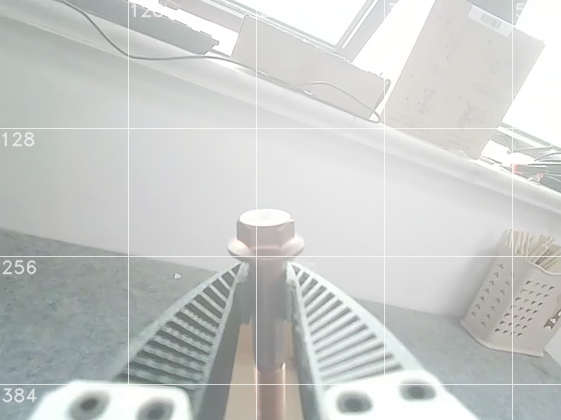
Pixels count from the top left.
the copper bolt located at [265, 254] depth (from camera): 11 cm.
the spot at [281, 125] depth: 49 cm.
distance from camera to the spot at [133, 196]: 50 cm.
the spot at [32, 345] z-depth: 34 cm.
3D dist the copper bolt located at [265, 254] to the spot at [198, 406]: 5 cm.
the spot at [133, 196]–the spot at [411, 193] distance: 37 cm.
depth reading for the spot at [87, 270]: 44 cm.
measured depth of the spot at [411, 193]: 57 cm.
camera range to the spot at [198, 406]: 8 cm.
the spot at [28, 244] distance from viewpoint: 45 cm.
